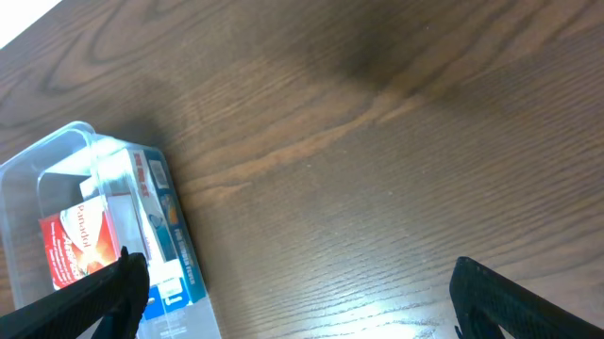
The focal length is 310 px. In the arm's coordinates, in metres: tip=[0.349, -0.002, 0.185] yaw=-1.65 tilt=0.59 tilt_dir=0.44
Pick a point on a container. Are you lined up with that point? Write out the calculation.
Container: pixel (68, 160)
Spot straight below the gripper: (366, 221)
Offset right in the picture ~ -0.288 m
Offset up in the picture ~ 0.056 m
Picture right, in the arm's axes = (cos(yaw), sin(yaw)) = (cos(-1.65), sin(-1.65)) = (-0.079, -0.997)
Picture up, in the arm's axes = (-sin(yaw), cos(yaw)) = (0.997, -0.079)
Move = offset right * picture right + offset up * picture up = -0.288 * (-0.079, -0.997) + 0.056 * (0.997, -0.079) = (0.079, 0.283) m
Goal = tip + move = (0.349, -0.002) + (0.079, 0.283) = (0.428, 0.281) m
Distance to move = sqrt(0.079**2 + 0.283**2) = 0.294 m
Lined up (within 0.02 m)? 0.294 >= 0.02, so no
